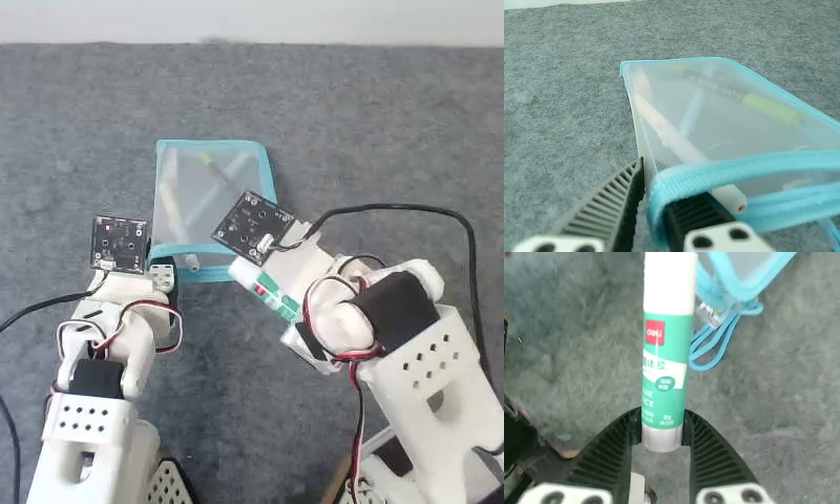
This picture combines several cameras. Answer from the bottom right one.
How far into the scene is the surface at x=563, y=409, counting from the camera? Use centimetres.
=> 24.2 cm.
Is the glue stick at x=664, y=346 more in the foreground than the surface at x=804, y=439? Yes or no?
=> Yes.
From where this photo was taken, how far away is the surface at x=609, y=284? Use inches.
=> 8.9 in.
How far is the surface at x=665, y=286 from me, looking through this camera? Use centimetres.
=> 9.4 cm.
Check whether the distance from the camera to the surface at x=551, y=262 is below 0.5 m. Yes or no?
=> Yes.
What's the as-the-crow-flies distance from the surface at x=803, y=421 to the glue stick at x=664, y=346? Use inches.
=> 9.3 in.
